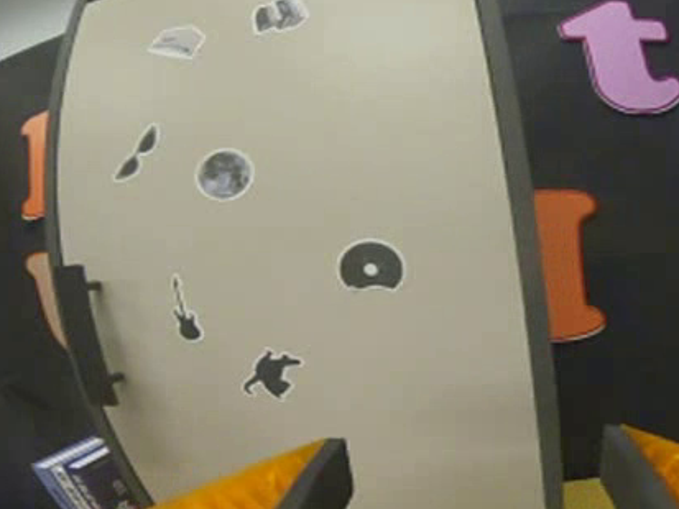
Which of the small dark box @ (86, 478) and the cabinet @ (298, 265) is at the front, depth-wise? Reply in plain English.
Of the small dark box @ (86, 478) and the cabinet @ (298, 265), the camera is closer to the cabinet.
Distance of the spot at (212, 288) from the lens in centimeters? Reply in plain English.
Along the camera's viewing axis, the spot at (212, 288) is 41.2 centimetres out.
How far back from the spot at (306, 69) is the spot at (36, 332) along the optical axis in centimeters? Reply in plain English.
The distance from the camera to the spot at (36, 332) exceeds that to the spot at (306, 69) by 71.3 centimetres.
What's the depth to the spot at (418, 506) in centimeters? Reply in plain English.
The spot at (418, 506) sits 39.9 centimetres from the camera.
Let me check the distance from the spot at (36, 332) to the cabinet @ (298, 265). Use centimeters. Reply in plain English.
From the spot at (36, 332) to the cabinet @ (298, 265) it is 101.2 centimetres.
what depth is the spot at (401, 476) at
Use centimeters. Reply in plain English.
The distance between the lens and the spot at (401, 476) is 39.8 centimetres.
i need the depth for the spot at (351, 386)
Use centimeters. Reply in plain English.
From the lens, the spot at (351, 386) is about 39.8 centimetres away.
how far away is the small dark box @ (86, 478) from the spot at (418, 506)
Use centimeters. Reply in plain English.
From the spot at (418, 506) to the small dark box @ (86, 478) it is 51.7 centimetres.
